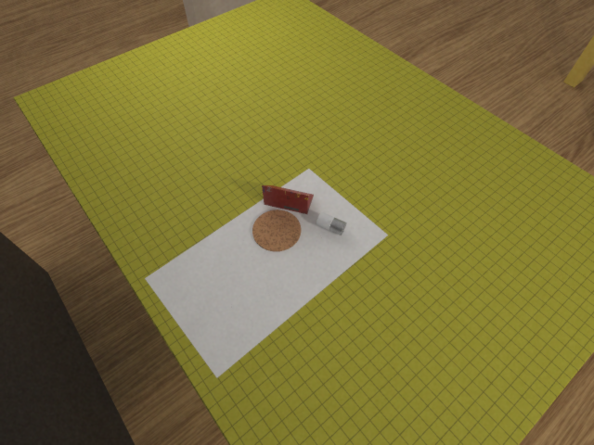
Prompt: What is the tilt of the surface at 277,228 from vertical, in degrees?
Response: 90

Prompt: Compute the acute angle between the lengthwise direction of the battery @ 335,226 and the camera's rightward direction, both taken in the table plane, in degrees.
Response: 29

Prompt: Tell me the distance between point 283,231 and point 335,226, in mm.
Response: 96

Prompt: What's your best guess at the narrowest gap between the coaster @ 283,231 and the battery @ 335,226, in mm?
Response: 29

